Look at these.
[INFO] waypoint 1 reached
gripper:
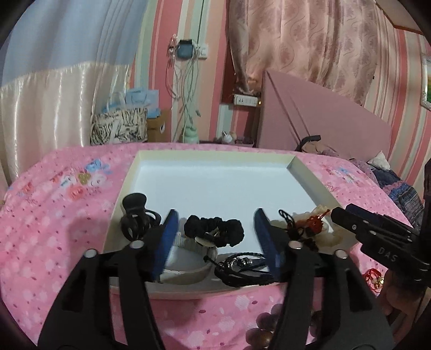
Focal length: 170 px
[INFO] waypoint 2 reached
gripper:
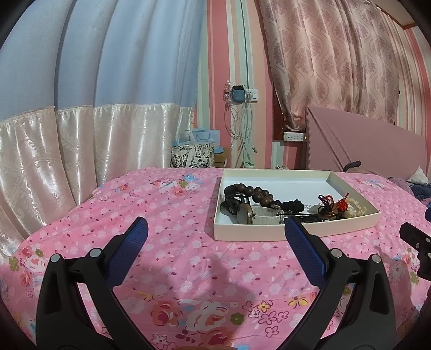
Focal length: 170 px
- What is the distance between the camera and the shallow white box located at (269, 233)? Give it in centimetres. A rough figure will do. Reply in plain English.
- Somewhere near 22cm.
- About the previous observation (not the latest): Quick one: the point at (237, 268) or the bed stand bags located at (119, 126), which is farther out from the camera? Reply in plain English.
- The farther one is the bed stand bags located at (119, 126).
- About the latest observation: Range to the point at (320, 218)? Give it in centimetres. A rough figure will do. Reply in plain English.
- I'd say 23cm.
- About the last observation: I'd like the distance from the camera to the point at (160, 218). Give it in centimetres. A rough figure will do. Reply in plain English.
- I'd estimate 29cm.
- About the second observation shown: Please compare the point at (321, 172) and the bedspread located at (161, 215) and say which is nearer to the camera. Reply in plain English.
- I'd say the bedspread located at (161, 215).
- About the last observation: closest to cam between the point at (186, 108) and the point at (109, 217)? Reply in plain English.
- That would be the point at (109, 217).
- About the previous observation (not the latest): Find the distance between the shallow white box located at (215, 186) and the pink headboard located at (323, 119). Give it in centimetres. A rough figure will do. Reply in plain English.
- Estimated: 111cm.
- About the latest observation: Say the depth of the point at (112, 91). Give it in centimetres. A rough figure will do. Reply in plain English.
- Somewhere near 39cm.
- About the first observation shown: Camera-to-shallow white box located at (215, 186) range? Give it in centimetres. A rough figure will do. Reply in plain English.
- 28cm.
